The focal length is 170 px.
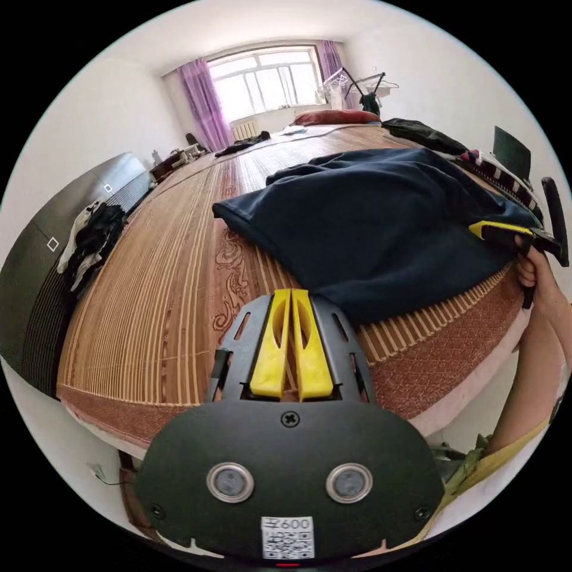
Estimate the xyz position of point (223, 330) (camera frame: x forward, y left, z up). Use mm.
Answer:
(201, 82, -50)

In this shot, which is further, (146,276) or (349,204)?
(146,276)

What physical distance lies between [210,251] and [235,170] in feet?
1.837

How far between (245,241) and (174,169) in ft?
8.223

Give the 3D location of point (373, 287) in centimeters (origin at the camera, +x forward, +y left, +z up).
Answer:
(16.2, -9.0, 0.4)

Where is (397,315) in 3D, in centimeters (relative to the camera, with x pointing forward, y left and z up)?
(16.7, -12.6, -2.8)

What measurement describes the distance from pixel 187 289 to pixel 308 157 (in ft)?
2.063

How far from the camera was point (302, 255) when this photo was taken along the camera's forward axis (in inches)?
8.29

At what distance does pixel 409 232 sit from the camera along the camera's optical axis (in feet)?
0.629

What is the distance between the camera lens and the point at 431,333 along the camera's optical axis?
0.483 ft

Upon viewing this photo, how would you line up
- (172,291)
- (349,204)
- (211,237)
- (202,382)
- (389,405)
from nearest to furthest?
1. (389,405)
2. (202,382)
3. (349,204)
4. (172,291)
5. (211,237)

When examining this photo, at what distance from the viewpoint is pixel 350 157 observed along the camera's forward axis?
29.3 cm

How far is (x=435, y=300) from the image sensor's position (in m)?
0.160

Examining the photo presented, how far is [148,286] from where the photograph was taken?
0.967ft

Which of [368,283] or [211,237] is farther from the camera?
[211,237]

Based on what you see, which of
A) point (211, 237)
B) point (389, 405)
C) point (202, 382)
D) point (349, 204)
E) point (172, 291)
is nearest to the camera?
point (389, 405)

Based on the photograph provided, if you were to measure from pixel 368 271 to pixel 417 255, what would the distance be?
0.274 ft

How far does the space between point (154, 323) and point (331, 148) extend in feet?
2.852

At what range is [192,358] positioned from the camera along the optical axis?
0.185 meters

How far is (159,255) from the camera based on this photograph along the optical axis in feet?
1.167

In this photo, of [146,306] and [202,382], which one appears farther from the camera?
[146,306]

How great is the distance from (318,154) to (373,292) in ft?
2.151

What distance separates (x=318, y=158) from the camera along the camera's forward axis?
0.347m
